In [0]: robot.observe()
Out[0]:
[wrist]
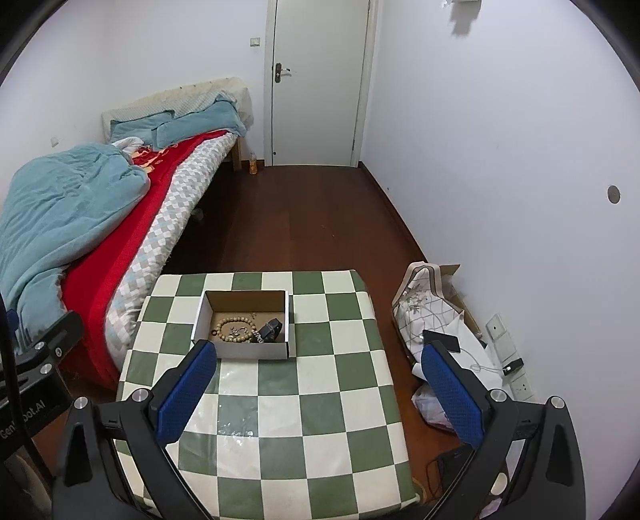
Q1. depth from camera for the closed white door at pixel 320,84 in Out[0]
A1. It's roughly 174.5 cm from the lens.

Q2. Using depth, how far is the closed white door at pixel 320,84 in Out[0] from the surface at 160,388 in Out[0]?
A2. Around 240.3 cm, point to point.

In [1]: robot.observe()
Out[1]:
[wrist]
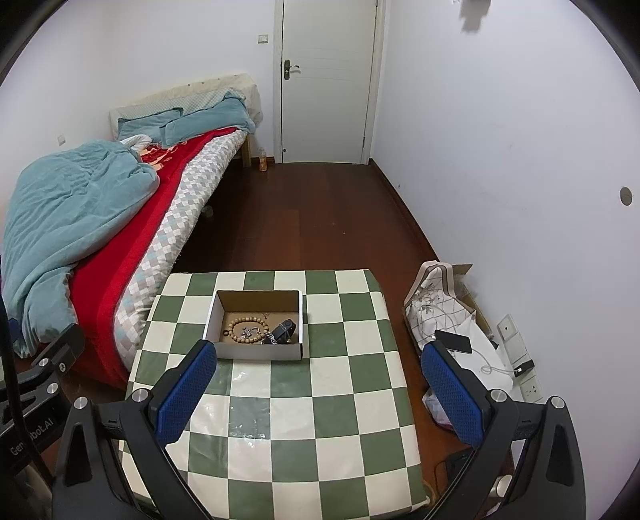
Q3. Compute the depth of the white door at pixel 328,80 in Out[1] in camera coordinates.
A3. Somewhere near 170.5 cm.

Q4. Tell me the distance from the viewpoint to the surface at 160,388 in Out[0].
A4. Somewhere near 6.9 cm.

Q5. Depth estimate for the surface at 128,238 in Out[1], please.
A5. It's roughly 63.0 cm from the lens.

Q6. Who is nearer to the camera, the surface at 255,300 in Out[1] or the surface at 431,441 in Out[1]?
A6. The surface at 255,300 in Out[1] is closer.

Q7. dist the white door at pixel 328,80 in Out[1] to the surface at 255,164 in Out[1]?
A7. I'd say 109.3 cm.

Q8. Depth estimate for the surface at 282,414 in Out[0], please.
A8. 38.8 cm from the camera.

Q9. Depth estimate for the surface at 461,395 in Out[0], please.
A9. Roughly 7.2 cm.

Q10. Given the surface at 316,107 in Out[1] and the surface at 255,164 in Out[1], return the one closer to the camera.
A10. Going with the surface at 316,107 in Out[1].

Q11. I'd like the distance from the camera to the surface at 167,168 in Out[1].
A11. 104.6 cm.

